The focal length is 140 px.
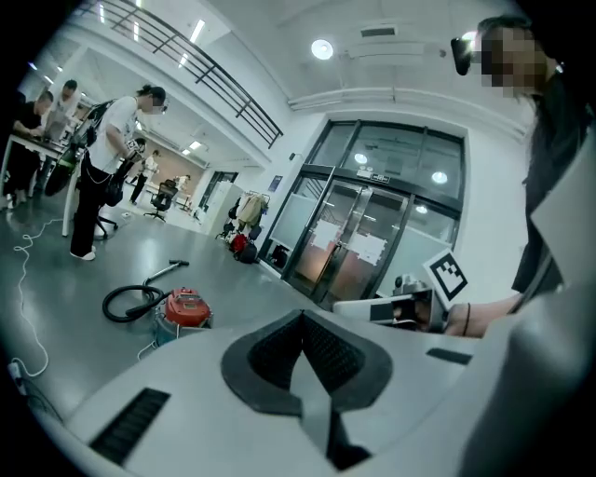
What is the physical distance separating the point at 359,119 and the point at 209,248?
4998 millimetres

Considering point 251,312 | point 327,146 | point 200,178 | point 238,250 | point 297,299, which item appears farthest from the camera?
point 200,178

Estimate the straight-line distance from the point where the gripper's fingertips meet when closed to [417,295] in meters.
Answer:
0.152

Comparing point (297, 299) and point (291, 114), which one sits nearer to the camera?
point (297, 299)

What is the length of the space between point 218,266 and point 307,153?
3463mm

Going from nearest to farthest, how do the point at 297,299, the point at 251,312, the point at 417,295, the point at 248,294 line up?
the point at 417,295 < the point at 251,312 < the point at 248,294 < the point at 297,299

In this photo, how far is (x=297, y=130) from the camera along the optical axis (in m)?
3.618

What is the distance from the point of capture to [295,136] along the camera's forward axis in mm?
3583

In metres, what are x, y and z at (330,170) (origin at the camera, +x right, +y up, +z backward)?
(0.666, 1.565, -2.997)

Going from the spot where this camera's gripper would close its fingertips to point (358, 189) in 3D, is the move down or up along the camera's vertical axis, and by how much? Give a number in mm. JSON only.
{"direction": "up", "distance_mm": 1054}

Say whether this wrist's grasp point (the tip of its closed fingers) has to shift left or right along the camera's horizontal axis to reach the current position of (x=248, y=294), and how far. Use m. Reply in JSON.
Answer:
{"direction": "left", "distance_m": 0.738}

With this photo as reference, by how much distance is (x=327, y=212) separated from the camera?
2.887 m

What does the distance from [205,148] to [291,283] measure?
5233mm

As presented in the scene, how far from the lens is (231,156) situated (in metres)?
4.271

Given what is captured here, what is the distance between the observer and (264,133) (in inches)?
138.59

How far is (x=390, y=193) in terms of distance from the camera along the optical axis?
2.296 m

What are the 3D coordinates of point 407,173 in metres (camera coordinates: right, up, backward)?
(2.168, 1.336, -2.308)

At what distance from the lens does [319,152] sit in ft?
11.601

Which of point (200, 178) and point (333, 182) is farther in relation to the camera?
point (200, 178)

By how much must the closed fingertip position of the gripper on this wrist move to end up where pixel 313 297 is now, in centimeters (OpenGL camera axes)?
(23.3, -109.2, -250.5)

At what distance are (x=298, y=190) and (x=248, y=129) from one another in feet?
6.793

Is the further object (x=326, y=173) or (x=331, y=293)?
(x=326, y=173)

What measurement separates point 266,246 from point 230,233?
3.253 ft

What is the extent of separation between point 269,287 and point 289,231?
141.5 centimetres

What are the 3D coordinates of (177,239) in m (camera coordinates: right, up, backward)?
(-2.277, -0.014, -2.097)

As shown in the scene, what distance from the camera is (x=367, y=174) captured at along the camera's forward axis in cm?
251.7

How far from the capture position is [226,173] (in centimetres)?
595.4
